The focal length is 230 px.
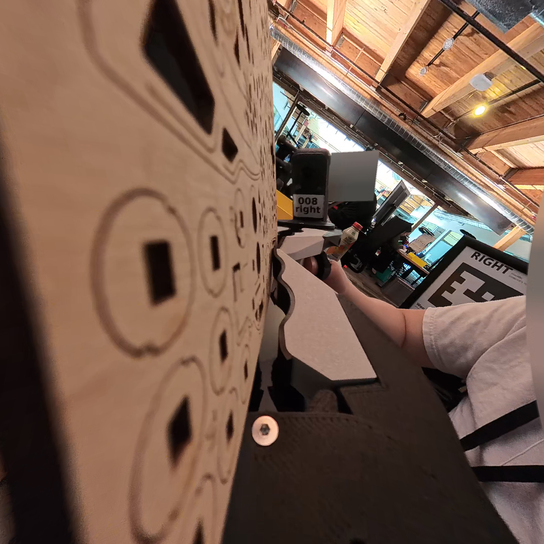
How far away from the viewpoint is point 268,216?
118 millimetres

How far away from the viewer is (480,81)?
2928mm

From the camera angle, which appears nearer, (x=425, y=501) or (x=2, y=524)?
(x=2, y=524)

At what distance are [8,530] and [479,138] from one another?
625.5 cm

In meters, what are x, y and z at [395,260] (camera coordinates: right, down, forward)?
(2.409, -0.228, 4.435)

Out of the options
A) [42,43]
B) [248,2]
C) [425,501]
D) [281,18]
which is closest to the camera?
[42,43]

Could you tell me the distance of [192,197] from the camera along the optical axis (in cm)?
3.7

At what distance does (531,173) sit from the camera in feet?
13.99

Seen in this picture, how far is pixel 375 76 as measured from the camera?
175.74 inches

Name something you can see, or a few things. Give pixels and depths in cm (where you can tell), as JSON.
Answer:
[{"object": "bottle", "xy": [347, 240]}, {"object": "laser-cut wooden parts sheet", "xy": [132, 265], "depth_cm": 2.6}]

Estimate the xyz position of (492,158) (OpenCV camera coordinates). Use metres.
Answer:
(4.422, -2.277, 4.569)

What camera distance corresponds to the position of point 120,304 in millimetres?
25

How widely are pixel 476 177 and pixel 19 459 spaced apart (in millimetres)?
6535

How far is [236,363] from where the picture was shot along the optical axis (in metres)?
0.05

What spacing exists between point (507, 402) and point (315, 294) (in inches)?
12.94

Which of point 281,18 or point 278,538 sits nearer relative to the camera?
point 278,538

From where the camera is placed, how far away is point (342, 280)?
0.32m

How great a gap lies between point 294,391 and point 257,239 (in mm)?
174
